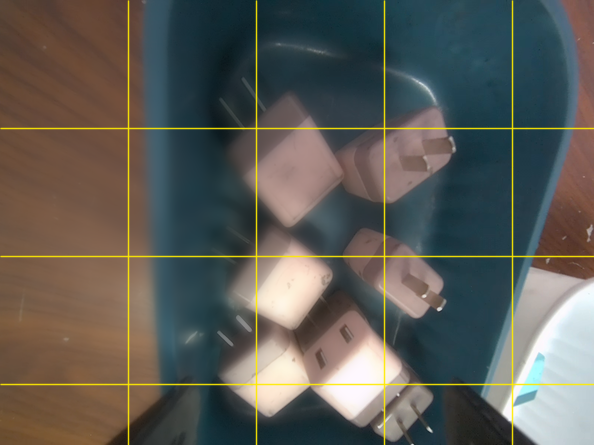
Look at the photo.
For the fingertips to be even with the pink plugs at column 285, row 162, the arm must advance 5.1 cm.
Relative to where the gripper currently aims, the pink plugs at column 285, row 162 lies 1.4 cm to the left and 6.2 cm up.
